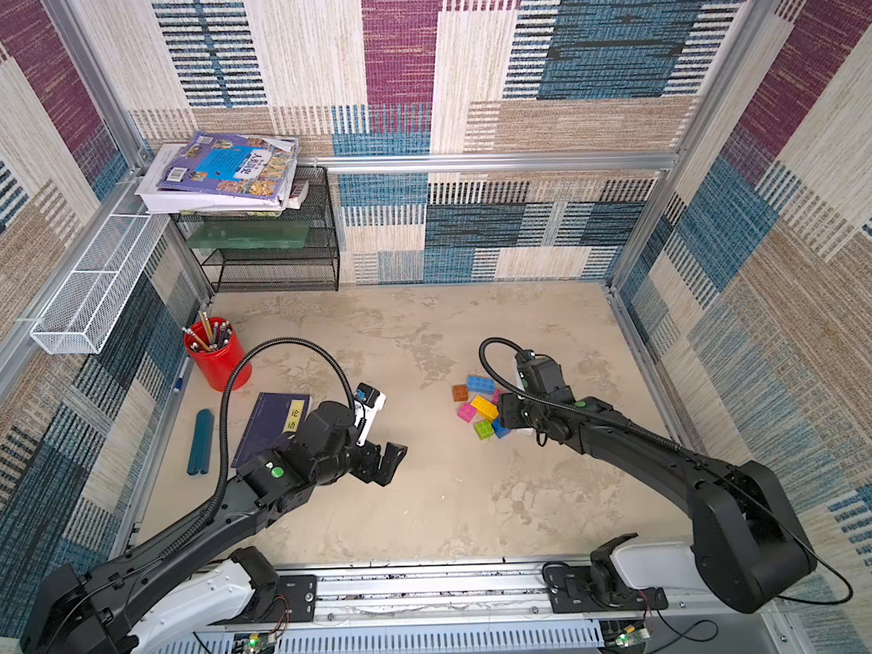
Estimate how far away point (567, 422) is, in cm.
63.6
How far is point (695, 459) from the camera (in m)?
0.495
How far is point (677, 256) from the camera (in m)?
1.008
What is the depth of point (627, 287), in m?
1.221
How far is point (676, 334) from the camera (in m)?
1.021
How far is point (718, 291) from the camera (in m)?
0.884
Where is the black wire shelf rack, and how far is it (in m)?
(297, 246), 0.962 m
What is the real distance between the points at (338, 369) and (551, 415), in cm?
34.1
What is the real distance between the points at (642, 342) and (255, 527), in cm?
106.9
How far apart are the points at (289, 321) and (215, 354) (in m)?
0.270
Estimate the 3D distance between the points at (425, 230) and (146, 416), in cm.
80.9
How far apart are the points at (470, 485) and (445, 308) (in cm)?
48.9
